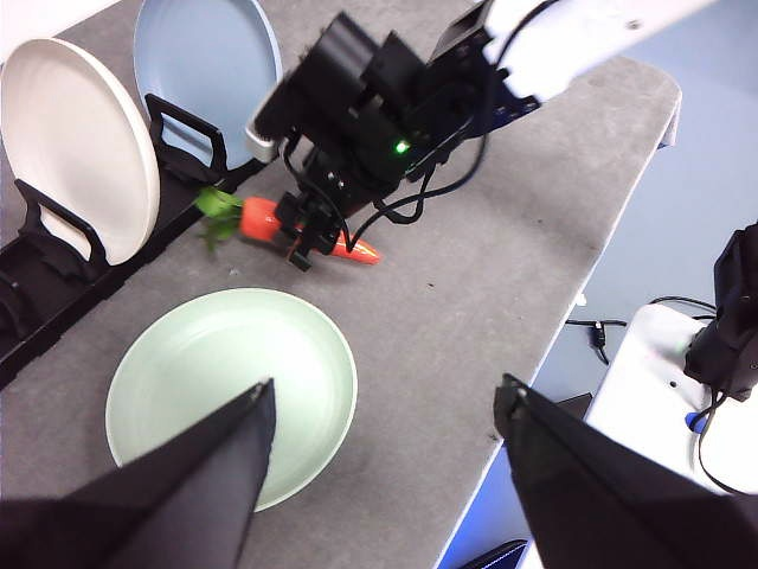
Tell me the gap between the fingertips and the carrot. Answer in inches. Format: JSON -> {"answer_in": 16.8}
